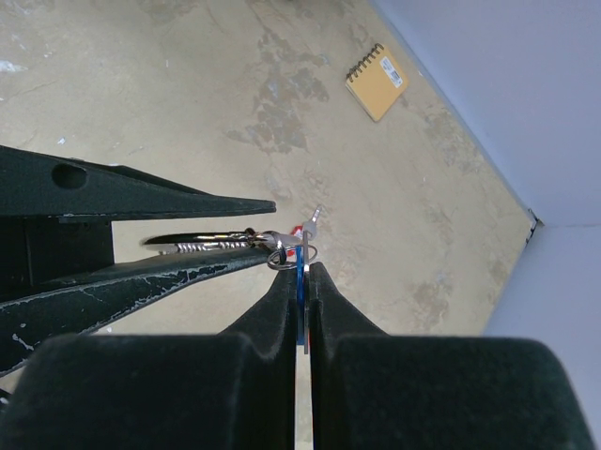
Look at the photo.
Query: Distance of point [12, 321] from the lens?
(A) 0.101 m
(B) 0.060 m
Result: (A)
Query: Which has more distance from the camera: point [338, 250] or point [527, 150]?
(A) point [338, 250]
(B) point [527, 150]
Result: (B)
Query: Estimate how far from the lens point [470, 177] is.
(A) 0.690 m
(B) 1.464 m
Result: (A)
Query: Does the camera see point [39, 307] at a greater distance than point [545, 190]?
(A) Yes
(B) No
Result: (B)
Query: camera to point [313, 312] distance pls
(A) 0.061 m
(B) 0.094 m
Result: (B)
